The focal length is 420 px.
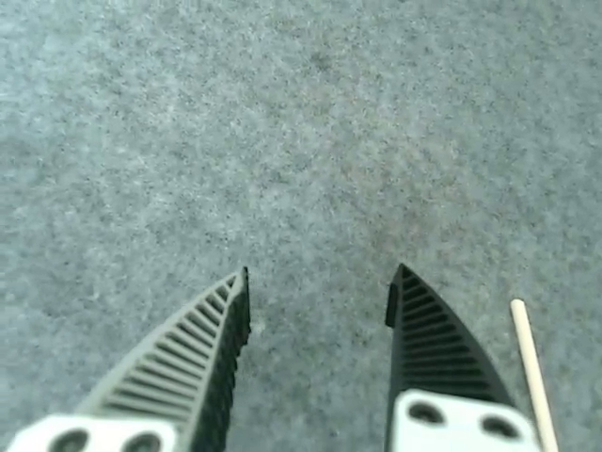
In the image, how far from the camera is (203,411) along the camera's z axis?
0.267 ft

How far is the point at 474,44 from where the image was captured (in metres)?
0.214

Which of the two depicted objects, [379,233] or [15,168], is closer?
[15,168]

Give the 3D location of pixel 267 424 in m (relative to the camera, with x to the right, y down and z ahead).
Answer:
(-0.011, 0.067, 0.146)

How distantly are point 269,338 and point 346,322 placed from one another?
0.100 feet

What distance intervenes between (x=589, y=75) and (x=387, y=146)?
5.40 inches

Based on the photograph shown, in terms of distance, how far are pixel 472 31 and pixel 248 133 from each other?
13.3 centimetres

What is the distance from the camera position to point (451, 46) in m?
0.209

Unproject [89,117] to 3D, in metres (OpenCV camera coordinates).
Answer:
(-0.076, -0.040, 0.154)

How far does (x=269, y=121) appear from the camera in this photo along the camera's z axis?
0.173 meters

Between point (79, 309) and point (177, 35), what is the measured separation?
0.363ft

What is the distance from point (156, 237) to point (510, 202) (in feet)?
0.509

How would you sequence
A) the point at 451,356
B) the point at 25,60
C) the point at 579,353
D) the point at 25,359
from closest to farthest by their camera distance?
the point at 451,356
the point at 25,359
the point at 25,60
the point at 579,353

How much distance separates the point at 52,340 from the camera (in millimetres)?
134

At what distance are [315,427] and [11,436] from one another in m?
0.095

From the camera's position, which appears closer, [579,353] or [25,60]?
[25,60]

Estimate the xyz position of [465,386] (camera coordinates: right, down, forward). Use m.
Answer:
(0.032, 0.031, 0.083)

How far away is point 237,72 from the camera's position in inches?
6.85

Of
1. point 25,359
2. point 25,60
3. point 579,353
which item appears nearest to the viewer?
point 25,359

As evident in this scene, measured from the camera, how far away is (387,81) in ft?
0.635

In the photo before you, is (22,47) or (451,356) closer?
(451,356)

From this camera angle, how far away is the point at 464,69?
208mm

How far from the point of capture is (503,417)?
73mm
